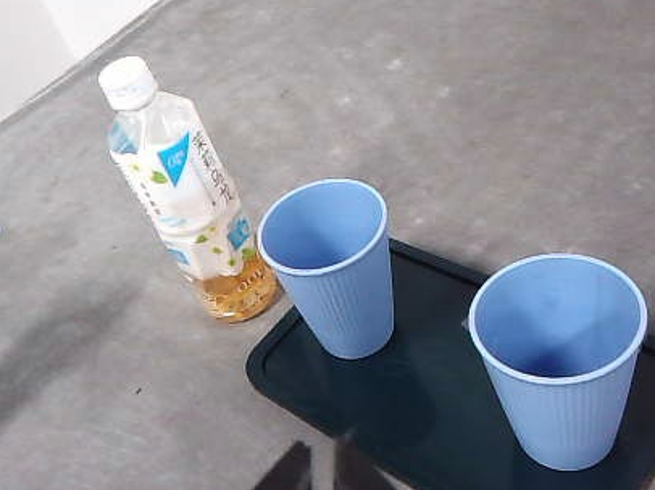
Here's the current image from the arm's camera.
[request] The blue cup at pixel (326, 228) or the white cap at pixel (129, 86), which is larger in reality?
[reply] the blue cup
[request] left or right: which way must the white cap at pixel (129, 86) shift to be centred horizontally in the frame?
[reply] right
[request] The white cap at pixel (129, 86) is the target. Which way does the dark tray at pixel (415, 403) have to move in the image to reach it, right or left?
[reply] left
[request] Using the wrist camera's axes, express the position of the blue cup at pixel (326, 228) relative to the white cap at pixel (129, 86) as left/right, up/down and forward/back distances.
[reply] 0.116 meters right, 0.078 meters down and 0.057 meters forward
